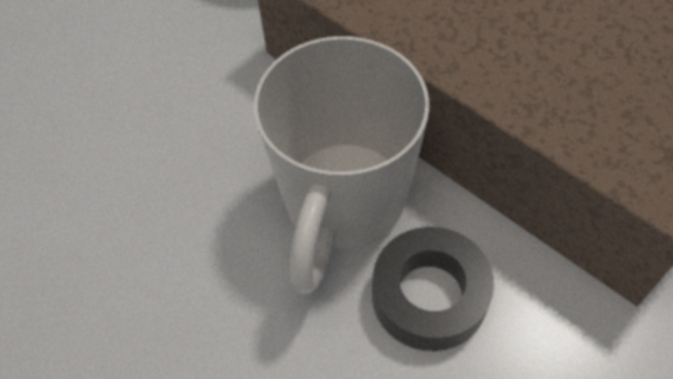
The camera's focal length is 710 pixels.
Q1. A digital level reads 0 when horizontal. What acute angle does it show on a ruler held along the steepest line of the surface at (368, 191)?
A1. 86°.

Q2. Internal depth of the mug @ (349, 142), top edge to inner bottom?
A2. 76 mm.

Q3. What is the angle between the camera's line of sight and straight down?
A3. 32°.

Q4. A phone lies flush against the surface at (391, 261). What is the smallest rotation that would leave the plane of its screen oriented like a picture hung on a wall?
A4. 90°.

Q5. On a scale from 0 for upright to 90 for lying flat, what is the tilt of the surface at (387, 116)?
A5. 5°.

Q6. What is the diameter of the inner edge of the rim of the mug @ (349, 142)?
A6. 74 mm.

